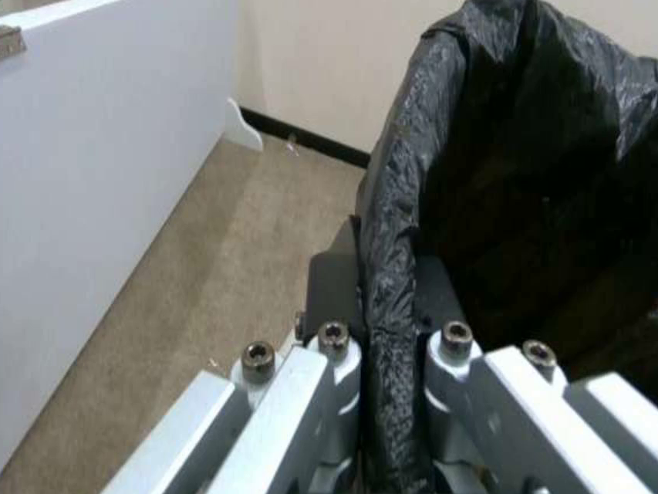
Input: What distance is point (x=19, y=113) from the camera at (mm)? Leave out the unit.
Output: 405
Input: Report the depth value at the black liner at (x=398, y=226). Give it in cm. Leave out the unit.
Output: 9.8
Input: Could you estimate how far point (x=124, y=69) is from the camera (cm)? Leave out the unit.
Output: 58.4
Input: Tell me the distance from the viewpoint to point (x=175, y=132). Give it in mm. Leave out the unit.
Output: 837
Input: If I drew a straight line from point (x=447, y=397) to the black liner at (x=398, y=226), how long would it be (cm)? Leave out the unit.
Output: 3.4
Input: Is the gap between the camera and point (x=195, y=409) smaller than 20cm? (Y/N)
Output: Y
